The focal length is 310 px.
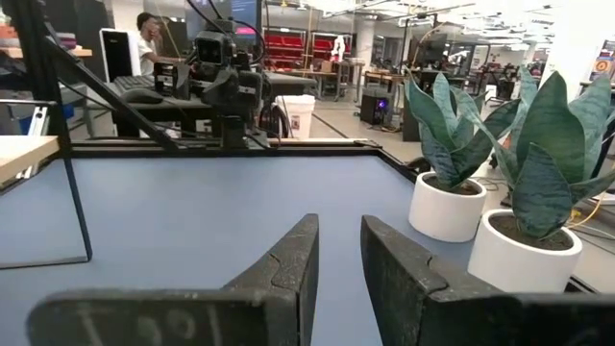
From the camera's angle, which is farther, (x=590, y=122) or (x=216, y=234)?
(x=216, y=234)

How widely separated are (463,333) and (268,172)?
642 millimetres

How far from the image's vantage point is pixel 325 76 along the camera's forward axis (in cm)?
489.8

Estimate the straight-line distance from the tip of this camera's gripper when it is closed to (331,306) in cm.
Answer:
23.8

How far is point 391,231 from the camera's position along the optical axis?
0.087 meters

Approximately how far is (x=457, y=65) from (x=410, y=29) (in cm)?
87.9

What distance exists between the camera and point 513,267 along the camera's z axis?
1.086 feet

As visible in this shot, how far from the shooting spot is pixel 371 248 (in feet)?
0.303

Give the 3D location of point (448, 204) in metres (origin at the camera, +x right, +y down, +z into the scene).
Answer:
(0.196, 0.042, 0.441)

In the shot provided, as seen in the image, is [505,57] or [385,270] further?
[505,57]

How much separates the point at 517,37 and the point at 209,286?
5.324m

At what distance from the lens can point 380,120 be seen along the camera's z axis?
4.391 metres

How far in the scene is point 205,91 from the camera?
0.516m

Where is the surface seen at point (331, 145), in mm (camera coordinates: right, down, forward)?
(57, -83, 890)

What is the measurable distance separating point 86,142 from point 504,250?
33.66 inches

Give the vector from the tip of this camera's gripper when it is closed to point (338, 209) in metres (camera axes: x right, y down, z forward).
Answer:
(0.036, 0.040, 0.422)

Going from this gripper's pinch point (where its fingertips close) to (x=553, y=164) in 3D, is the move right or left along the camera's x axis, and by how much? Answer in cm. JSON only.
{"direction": "right", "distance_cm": 22.2}

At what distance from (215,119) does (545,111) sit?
2.169ft

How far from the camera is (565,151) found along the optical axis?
0.303 meters

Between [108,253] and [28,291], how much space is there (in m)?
0.078

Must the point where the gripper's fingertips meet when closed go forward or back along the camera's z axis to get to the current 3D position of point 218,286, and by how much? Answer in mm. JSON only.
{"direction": "forward", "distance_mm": 224}

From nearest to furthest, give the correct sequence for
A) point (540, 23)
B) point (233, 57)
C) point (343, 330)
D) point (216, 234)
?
point (343, 330)
point (216, 234)
point (233, 57)
point (540, 23)

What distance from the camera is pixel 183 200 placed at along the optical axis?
0.523 meters

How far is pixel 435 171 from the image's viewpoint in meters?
0.463

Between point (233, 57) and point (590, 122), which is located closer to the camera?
point (590, 122)

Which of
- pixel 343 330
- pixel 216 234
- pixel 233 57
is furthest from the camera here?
pixel 233 57

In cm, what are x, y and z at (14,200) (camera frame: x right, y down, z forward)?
(-46.8, 4.1, 48.5)
